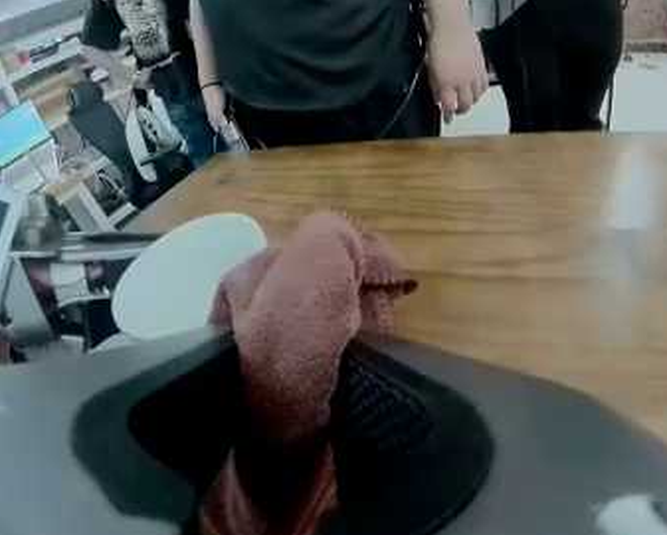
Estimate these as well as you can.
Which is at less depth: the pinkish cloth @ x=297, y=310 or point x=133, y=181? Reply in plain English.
The pinkish cloth @ x=297, y=310.
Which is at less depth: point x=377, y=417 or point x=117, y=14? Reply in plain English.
Point x=377, y=417.
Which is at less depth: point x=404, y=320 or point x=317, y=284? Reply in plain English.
Point x=317, y=284.
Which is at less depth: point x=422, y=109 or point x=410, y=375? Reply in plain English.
Point x=410, y=375.
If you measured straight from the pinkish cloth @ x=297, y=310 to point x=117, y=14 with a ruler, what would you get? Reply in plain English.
Just about 137 centimeters.
